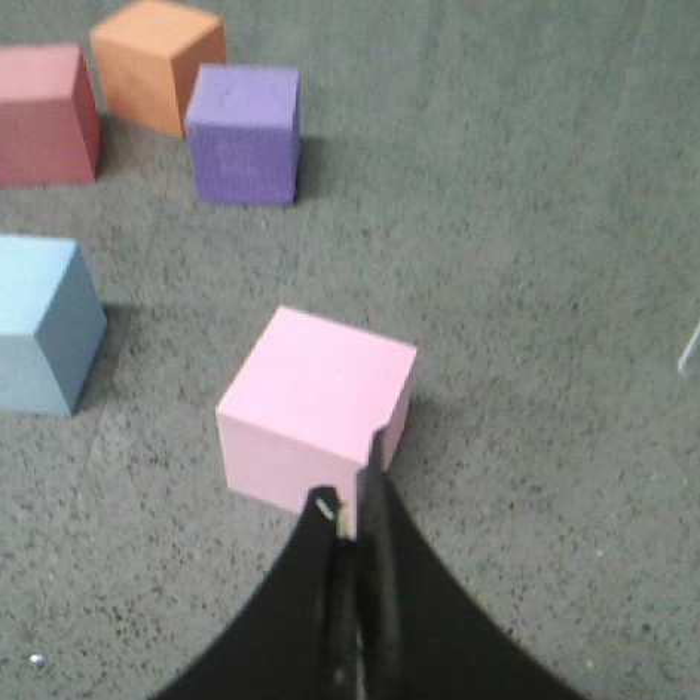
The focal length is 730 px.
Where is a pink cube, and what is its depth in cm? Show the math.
Pixel: (320, 382)
Edge pixels: (283, 507), (338, 324)
Span in pixels = √((338 - 283)² + (507 - 324)²) = 191 px
Physical span ≈ 8.0 cm
Depth = focal length × physical span / span in pixels = 730 × 8.0 / 191 = 30.6 cm
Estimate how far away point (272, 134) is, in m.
0.40
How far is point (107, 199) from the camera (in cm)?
44.4
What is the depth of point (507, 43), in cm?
59.1
